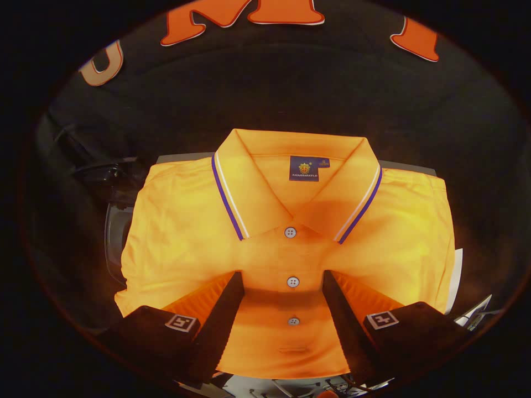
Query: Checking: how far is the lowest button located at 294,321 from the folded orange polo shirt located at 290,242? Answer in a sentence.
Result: The Euclidean distance from the lowest button located at 294,321 to the folded orange polo shirt located at 290,242 measures 4 inches.
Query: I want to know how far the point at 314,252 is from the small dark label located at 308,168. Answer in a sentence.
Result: distance from the point at 314,252 to the small dark label located at 308,168 is roughly 4 inches
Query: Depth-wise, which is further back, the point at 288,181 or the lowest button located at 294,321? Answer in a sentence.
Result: Of the point at 288,181 and the lowest button located at 294,321, the one with the larger depth is the point at 288,181.
